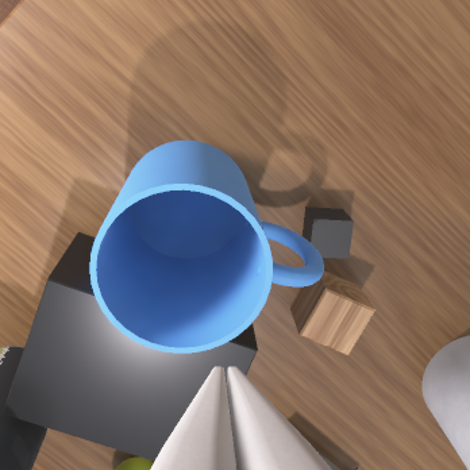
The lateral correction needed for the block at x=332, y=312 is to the right.
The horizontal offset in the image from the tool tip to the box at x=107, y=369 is 0.06 meters left.
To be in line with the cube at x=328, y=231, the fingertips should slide 0.08 meters right.
